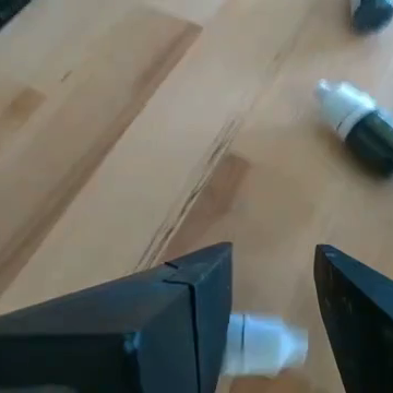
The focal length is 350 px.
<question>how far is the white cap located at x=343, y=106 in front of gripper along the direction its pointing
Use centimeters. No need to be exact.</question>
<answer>Roughly 5 centimeters ahead of the tips.</answer>
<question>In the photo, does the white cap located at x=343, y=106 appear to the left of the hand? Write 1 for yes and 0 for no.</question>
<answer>0</answer>
